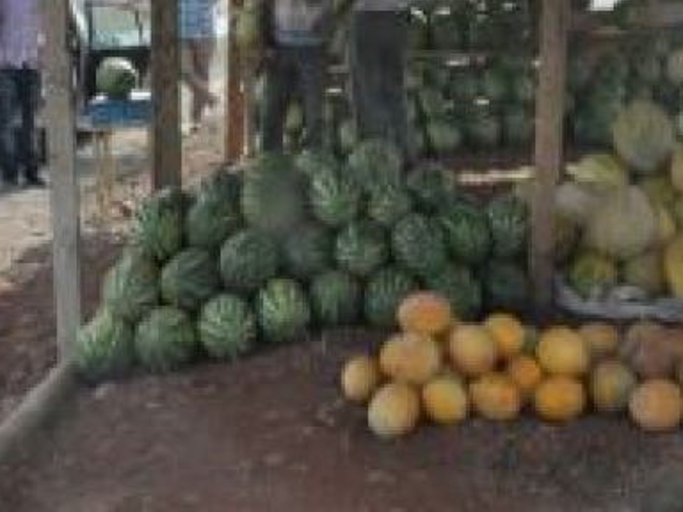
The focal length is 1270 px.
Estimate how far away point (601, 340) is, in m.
5.461
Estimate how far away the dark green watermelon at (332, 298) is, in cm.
602.3
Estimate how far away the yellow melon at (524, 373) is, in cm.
528.1
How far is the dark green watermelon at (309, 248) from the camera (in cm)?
612.5
